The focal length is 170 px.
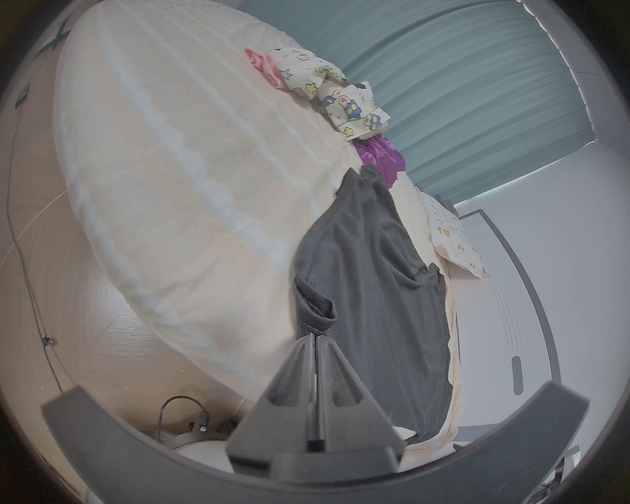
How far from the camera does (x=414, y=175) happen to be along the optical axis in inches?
55.46

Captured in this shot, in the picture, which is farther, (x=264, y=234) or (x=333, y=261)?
(x=333, y=261)

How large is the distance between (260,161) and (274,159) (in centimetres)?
1.9

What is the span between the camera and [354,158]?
31.8 cm

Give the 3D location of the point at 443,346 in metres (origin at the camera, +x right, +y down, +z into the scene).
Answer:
(0.381, 0.279, 0.384)

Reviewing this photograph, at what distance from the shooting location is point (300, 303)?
10.7 centimetres

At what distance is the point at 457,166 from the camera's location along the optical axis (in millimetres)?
1164

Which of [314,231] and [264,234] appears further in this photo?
[314,231]

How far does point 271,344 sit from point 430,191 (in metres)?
1.917

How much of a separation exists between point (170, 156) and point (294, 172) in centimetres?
11.4

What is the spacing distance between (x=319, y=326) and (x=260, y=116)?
0.712 ft

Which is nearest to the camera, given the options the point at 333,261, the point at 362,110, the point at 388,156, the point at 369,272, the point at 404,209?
the point at 333,261

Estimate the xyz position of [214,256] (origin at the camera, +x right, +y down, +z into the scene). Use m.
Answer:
(-0.057, 0.002, 0.088)

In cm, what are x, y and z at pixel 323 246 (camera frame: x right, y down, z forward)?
(0.8, -0.5, 14.5)

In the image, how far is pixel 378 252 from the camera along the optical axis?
200 millimetres

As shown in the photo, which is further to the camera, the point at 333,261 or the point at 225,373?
the point at 333,261

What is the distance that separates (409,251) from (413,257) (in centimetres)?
2.6

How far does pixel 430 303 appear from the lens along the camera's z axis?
385 millimetres

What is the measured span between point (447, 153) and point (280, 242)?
1.800 meters

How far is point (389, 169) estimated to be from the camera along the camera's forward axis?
370 millimetres

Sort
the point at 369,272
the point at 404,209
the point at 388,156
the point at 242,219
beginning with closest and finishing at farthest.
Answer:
the point at 242,219, the point at 369,272, the point at 388,156, the point at 404,209

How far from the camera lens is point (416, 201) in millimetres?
823

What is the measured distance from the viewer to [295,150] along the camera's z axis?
0.181 metres
